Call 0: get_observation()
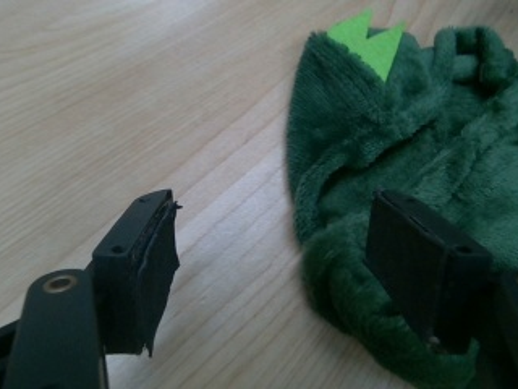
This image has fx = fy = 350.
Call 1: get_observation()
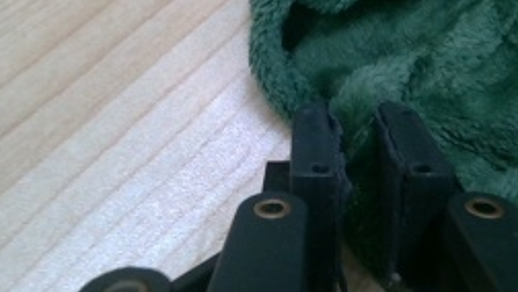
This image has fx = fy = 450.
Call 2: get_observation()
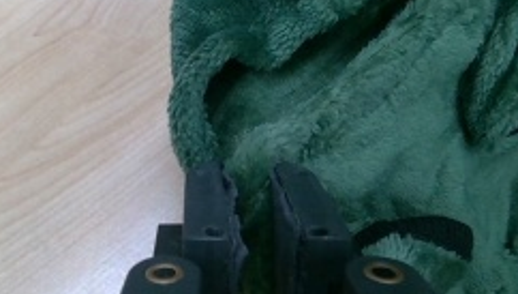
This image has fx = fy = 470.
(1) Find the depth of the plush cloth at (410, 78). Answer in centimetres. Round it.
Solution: 11
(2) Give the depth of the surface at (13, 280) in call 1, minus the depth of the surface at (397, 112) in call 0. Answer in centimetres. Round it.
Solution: -4
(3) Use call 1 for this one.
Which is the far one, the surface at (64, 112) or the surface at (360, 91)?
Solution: surface at (64, 112)
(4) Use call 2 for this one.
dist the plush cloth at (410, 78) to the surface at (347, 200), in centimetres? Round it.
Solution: 3
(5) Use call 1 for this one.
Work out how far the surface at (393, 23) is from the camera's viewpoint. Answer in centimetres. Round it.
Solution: 10
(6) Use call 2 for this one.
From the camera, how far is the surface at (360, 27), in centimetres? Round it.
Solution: 12
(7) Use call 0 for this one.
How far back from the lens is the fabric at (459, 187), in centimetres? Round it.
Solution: 13
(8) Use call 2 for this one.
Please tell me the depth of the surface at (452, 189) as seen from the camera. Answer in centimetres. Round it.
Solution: 12
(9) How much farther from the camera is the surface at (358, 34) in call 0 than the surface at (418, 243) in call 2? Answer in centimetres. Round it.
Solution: 6
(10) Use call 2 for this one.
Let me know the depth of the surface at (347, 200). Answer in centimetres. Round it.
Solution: 10
